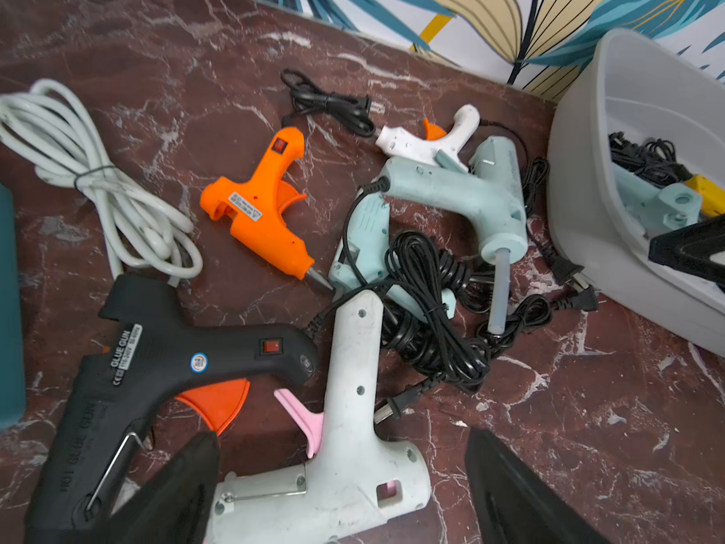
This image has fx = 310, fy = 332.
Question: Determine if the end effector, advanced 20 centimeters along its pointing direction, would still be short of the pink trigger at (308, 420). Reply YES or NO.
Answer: NO.

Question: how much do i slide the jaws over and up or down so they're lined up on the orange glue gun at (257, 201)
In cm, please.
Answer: 7.0 centimeters to the left and 2.3 centimeters up.

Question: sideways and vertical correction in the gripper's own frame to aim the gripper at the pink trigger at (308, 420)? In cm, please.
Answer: 2.3 centimeters to the left and 9.1 centimeters down.

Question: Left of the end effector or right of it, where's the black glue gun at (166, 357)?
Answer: Left.

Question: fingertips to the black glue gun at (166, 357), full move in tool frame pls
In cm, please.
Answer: 10.9 centimeters to the left, 4.2 centimeters down and 8.3 centimeters forward.

